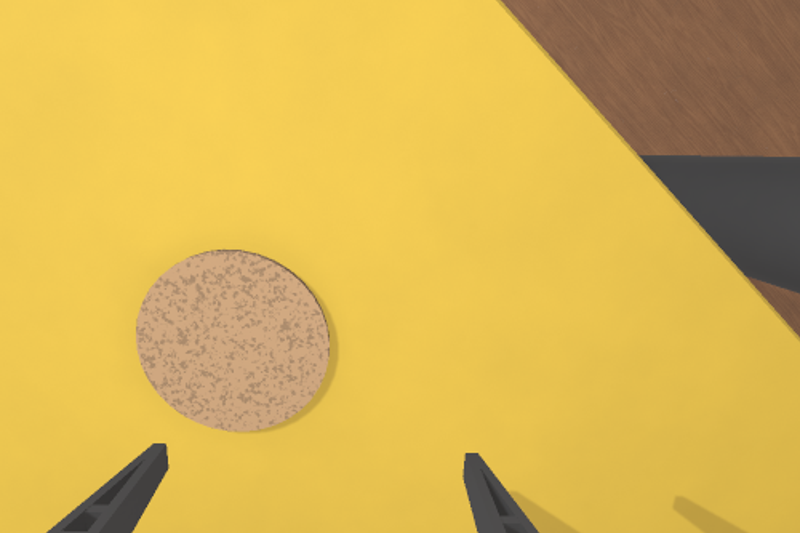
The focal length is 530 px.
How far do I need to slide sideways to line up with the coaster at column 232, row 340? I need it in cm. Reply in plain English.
4.9 centimeters to the left to line up with the coaster at column 232, row 340.
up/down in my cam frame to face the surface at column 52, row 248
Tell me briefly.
Up from the camera's view.
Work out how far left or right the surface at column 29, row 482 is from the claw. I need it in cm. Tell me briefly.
Probably 16.0 centimeters to the left.
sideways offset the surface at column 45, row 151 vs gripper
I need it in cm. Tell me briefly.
Looks like 12.2 centimeters to the left.
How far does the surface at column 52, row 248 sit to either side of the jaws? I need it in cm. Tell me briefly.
Approximately 12.7 centimeters to the left.
